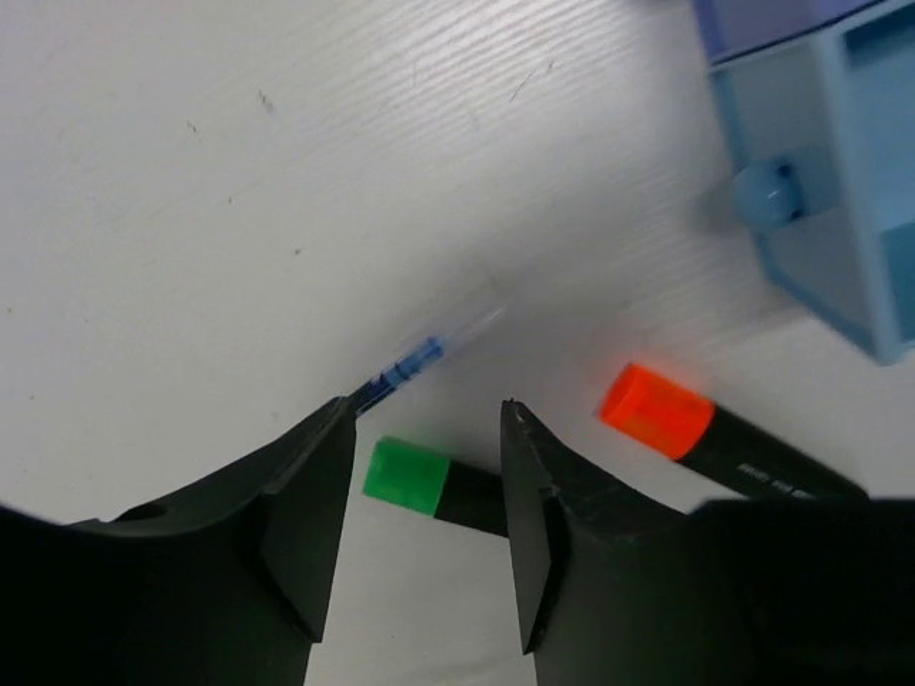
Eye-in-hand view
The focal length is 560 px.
end effector tip to the orange-capped highlighter at (668, 418) distance: 10 cm
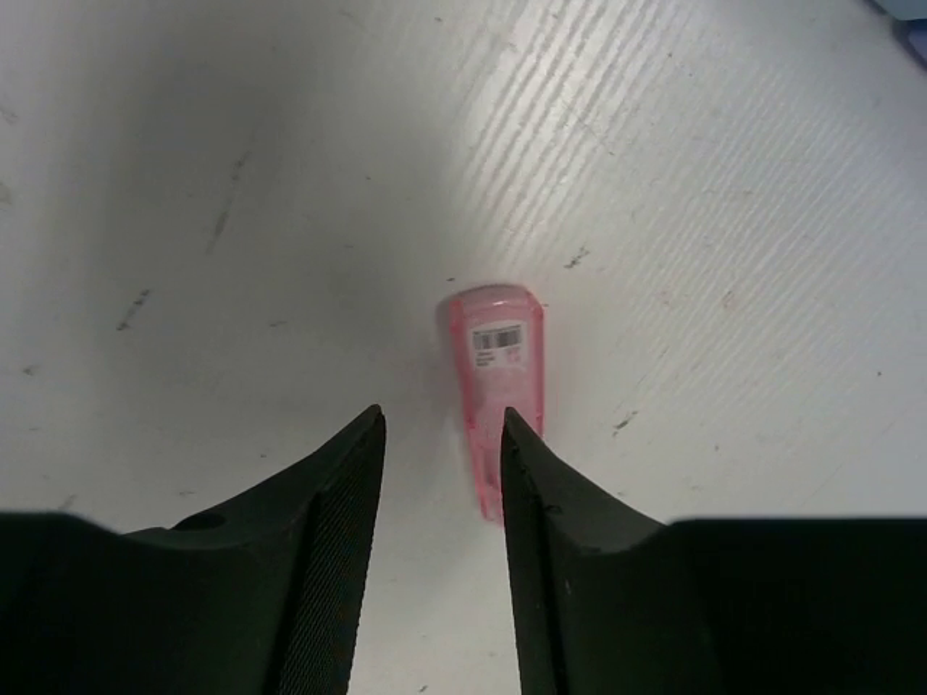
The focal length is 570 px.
end effector tip to the pink marker at (497, 319) distance: 3 cm
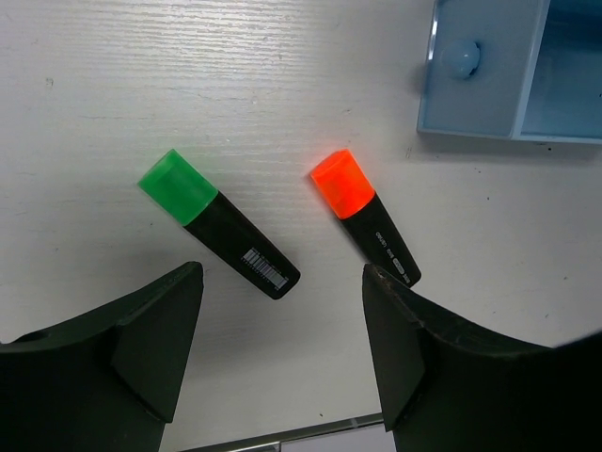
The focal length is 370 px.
end effector tip to the orange-capped highlighter at (343, 185) distance: 8 cm
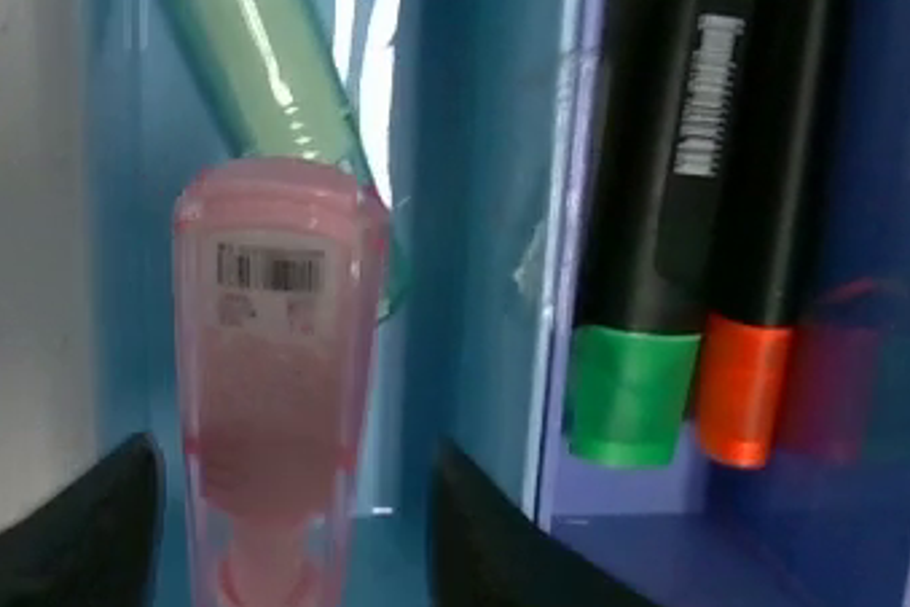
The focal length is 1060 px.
end effector tip to the pink marker at (277, 237) distance: 4 cm
